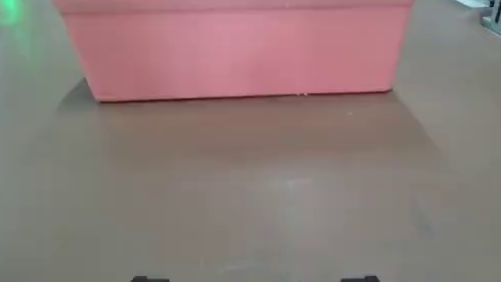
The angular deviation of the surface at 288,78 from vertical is 5 degrees.
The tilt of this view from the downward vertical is 59 degrees.
